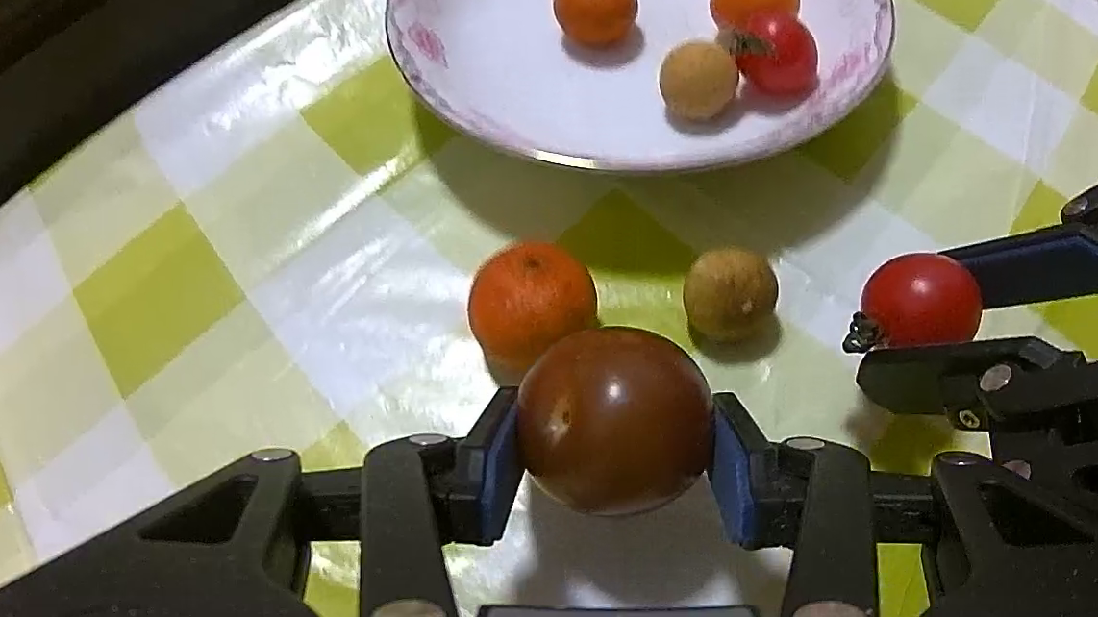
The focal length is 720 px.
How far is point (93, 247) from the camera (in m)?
0.215
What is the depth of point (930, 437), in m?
0.183
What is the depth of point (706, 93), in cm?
22.7
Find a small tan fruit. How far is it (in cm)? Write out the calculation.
Position in the image: (732, 286)
Opposite edges: (683, 294), (778, 294)
Size in the image = 778 − 683 = 95 px
Physical size ≈ 2.6 cm
Distance = focal length × physical size / size in the image = 720 × 2.6 / 95 = 19.7 cm
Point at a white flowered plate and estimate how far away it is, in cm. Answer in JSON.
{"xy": [475, 39], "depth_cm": 25.9}
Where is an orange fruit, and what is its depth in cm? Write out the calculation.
Position in the image: (534, 295)
Opposite edges: (474, 337), (582, 263)
Size in the image = √((582 − 474)² + (337 − 263)²) = 131 px
Physical size ≈ 3.4 cm
Distance = focal length × physical size / size in the image = 720 × 3.4 / 131 = 18.7 cm
